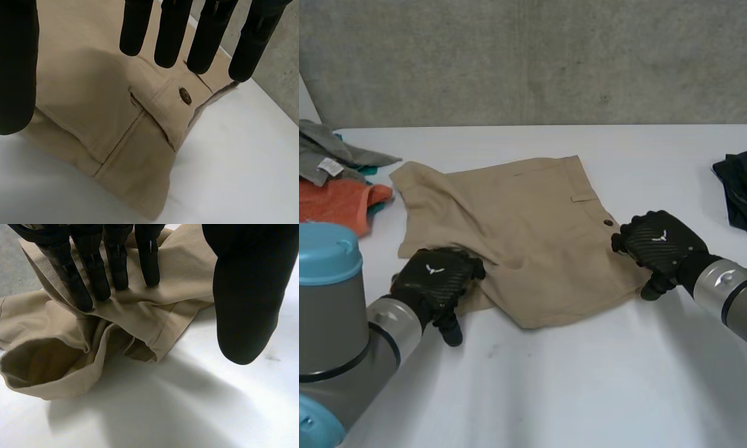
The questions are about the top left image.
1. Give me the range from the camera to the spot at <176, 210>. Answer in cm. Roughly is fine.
17 centimetres
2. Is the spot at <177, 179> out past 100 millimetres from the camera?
Yep
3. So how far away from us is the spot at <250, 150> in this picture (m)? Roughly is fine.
0.31 metres
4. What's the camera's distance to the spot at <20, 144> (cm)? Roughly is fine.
14 centimetres
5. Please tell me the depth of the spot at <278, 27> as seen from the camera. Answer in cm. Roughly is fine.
60 centimetres
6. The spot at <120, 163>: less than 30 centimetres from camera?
Yep
